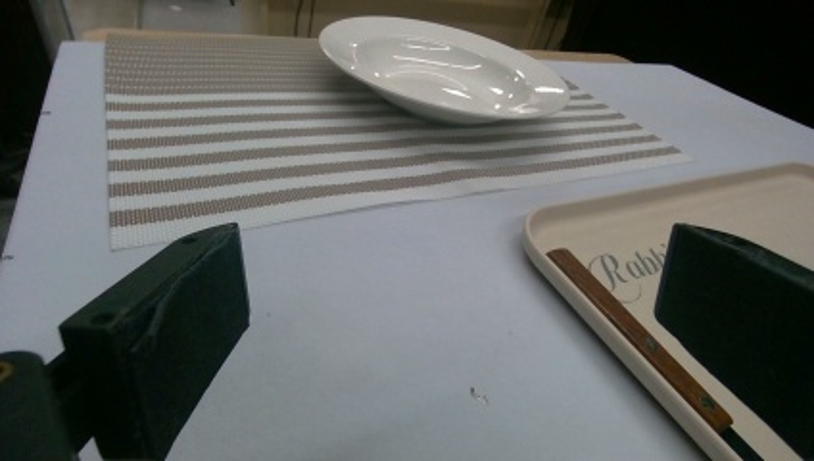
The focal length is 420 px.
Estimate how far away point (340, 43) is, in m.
0.343
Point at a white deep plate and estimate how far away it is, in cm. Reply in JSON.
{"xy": [442, 72], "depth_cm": 39.7}
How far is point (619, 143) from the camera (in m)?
0.379
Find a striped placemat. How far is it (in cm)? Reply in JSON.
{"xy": [256, 141], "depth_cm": 25.8}
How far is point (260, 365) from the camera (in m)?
0.152
